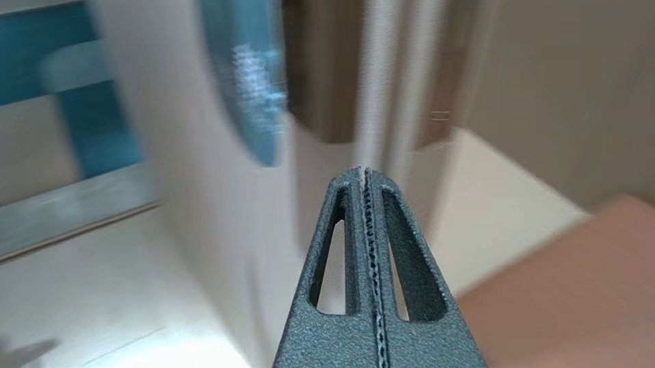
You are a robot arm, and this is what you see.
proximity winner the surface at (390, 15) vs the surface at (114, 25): The surface at (390, 15).
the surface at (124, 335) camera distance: 109.9 centimeters.
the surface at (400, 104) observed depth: 22.6 centimeters.
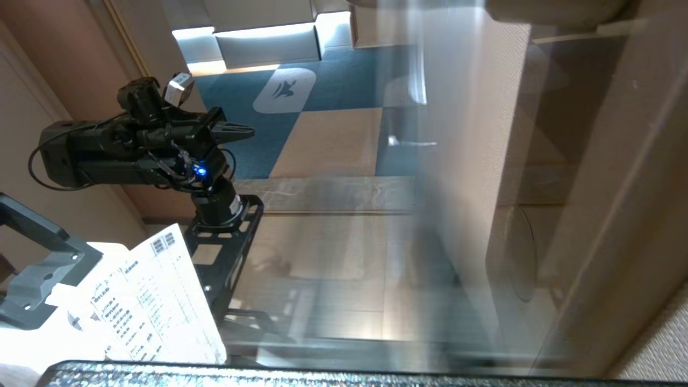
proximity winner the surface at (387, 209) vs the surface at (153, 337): The surface at (153, 337).
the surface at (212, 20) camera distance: 299.9 centimeters.
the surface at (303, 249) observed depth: 138.8 centimeters.
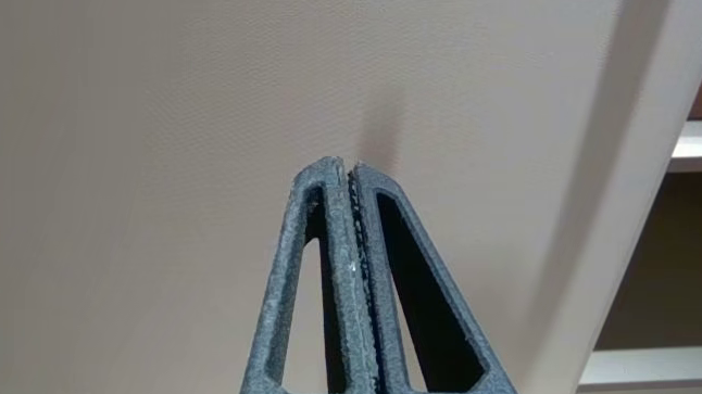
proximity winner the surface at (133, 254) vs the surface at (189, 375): The surface at (133, 254).
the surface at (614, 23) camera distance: 48.0 centimeters.
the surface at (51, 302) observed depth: 56.1 centimeters.
